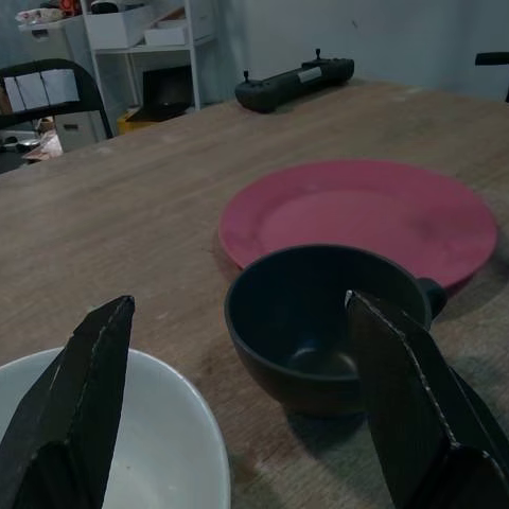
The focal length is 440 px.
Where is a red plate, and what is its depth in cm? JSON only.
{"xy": [415, 216], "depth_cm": 37.0}
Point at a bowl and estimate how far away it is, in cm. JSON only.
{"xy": [294, 344], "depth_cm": 24.6}
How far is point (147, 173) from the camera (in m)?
0.542
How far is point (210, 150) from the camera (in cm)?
57.5
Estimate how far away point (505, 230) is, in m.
0.336
